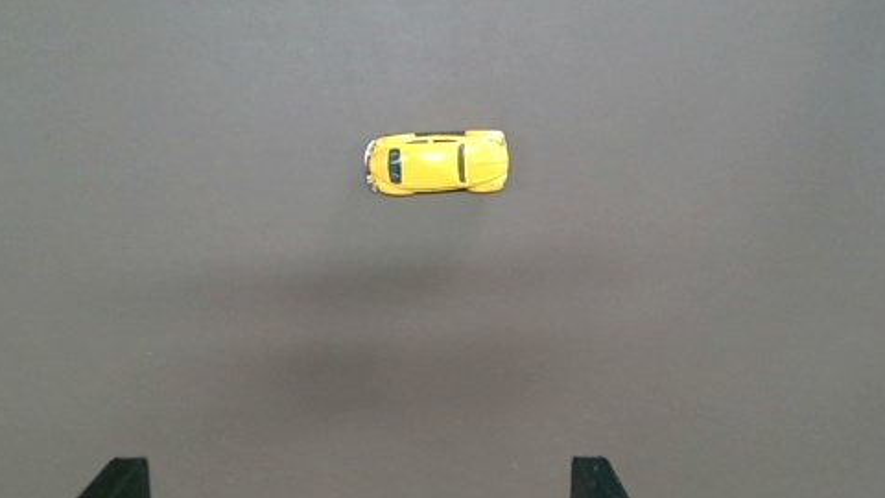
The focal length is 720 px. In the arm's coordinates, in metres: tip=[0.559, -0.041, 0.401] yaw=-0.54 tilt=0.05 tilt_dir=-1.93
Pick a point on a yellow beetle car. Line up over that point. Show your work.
Yellow beetle car: pixel (412, 163)
Going straight down, the gripper lands at: (390, 207)
Error right in the picture ≈ 0.017 m
Error up in the picture ≈ 0.037 m
Picture right, in the arm's axes = (cos(yaw), sin(yaw)) = (cos(-0.54), sin(-0.54)) = (0.858, -0.514)
Picture up, in the arm's axes = (-sin(yaw), cos(yaw)) = (0.514, 0.858)
Move = error right × picture right + error up × picture up = 0.017 × (0.858, -0.514) + 0.037 × (0.514, 0.858) = (0.034, 0.023) m
Goal = tip + move = (0.559, -0.041) + (0.034, 0.023) = (0.593, -0.018) m
Distance to move = √(0.034² + 0.023²) = 0.041 m
Lined up to begin with (within 0.02 m)? 0.041 ≥ 0.02, so no
